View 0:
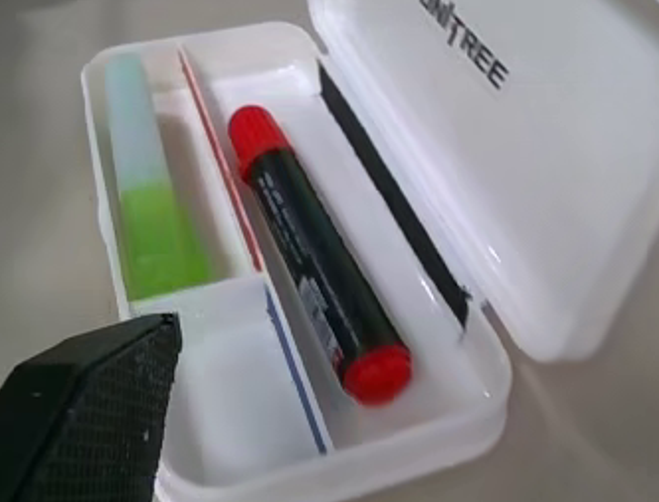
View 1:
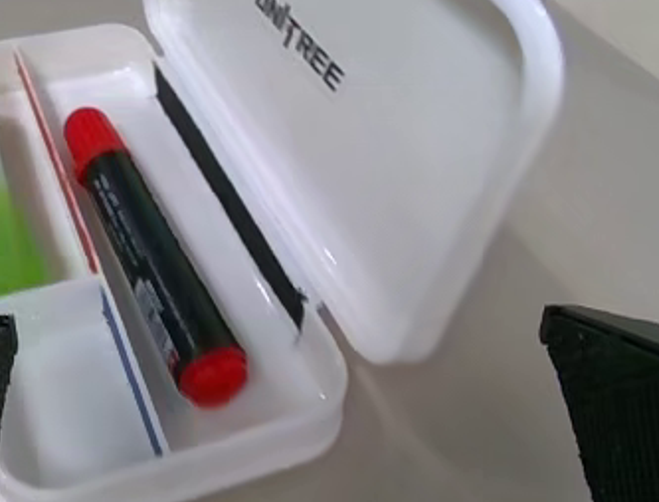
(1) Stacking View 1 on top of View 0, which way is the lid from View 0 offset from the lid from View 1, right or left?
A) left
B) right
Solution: B)
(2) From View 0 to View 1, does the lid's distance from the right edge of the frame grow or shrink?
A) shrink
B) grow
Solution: B)
